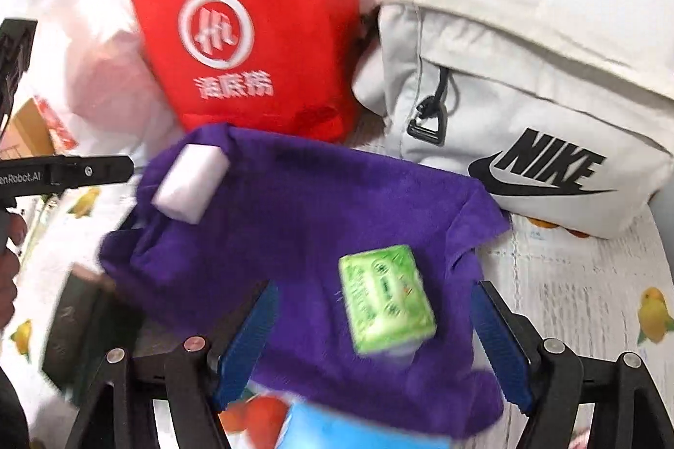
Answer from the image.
If the arm is centered on the white Nike pouch located at (528, 117) and needs to be centered on the green wrapped packet located at (384, 300), does it move right or left in the camera view?
(A) right (B) left
B
Sweeping across the picture rightward, which of the white Nike pouch located at (528, 117) or the green wrapped packet located at (384, 300) gets touched first?
(A) the green wrapped packet (B) the white Nike pouch
A
